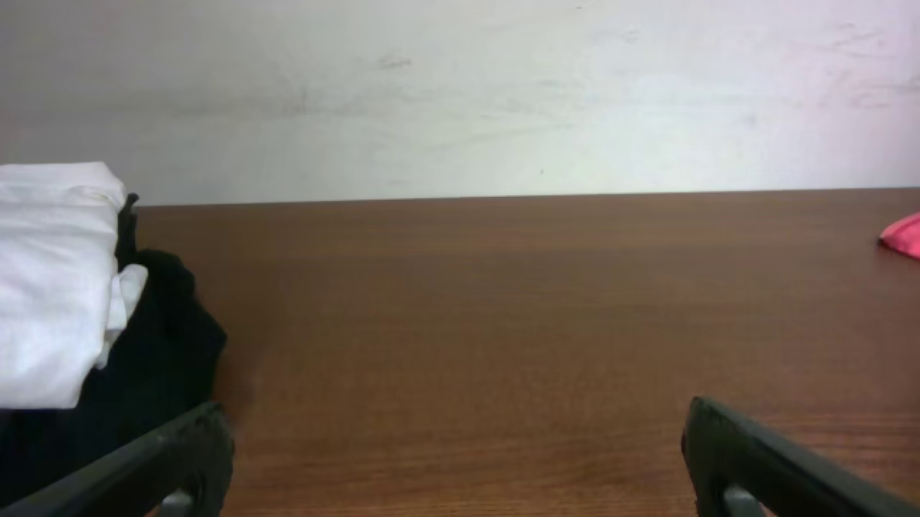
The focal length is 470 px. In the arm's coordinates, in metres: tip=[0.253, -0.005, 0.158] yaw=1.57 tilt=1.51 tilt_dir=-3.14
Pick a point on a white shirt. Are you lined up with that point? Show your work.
White shirt: at (58, 295)
Going straight down, the gripper lands: below the image
Gap right in the image ≈ -0.230 m
Gap up in the image ≈ 0.152 m
Image right, in the arm's axes = (cos(yaw), sin(yaw)) = (cos(1.57), sin(1.57)) = (0.001, 1.000)
Image up, in the arm's axes = (-sin(yaw), cos(yaw)) = (-1.000, 0.001)
Move = gap right × image right + gap up × image up = -0.230 × (0.001, 1.000) + 0.152 × (-1.000, 0.001) = (-0.152, -0.230) m
Goal = tip + move = (0.253, -0.005) + (-0.152, -0.230) = (0.101, -0.235) m
Length of the move = √((-0.152)² + (-0.230)²) = 0.276 m
Lined up (within 0.02 m)? 0.276 ≥ 0.02, so no
